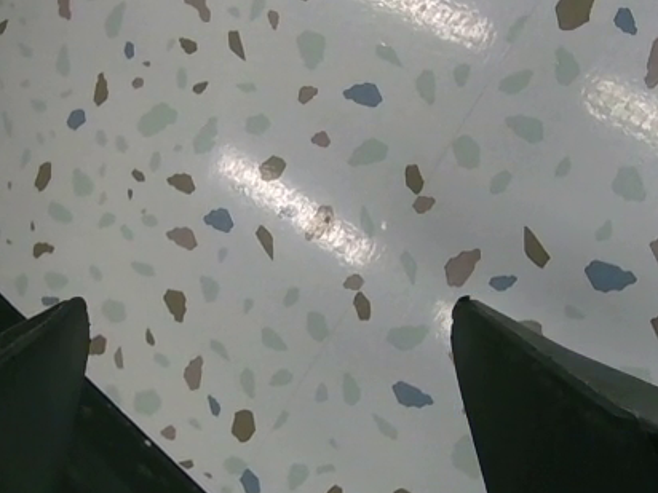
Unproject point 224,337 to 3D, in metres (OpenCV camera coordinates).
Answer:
(-0.058, 0.050, 0.343)

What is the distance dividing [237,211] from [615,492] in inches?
10.68

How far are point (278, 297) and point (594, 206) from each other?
6.10 inches

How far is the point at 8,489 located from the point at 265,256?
23.3 centimetres

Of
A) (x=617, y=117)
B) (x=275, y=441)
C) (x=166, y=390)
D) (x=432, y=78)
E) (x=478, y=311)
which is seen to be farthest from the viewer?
(x=166, y=390)

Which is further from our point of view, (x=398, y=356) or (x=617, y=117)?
(x=398, y=356)

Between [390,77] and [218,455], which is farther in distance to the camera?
[218,455]

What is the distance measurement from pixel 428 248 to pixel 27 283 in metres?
0.266

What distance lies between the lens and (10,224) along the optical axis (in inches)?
15.87

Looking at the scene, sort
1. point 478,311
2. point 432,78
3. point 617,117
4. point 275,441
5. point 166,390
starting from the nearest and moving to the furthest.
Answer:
1. point 478,311
2. point 617,117
3. point 432,78
4. point 275,441
5. point 166,390

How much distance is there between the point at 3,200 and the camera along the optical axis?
404mm

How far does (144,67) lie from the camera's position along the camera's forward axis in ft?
1.158

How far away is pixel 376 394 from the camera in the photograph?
0.312m

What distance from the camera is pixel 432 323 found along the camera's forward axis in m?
0.299

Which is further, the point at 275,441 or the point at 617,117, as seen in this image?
the point at 275,441

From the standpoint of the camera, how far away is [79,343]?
13.5 centimetres

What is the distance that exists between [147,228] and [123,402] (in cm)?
10.8

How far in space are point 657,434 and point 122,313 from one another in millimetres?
336

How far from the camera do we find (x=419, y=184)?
297 millimetres

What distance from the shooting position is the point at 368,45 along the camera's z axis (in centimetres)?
30.2

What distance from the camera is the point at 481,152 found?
0.286 metres

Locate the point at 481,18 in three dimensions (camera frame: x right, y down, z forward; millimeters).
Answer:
(67, -101, 282)

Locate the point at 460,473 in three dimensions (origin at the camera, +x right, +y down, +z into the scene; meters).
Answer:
(0.061, 0.105, 0.298)
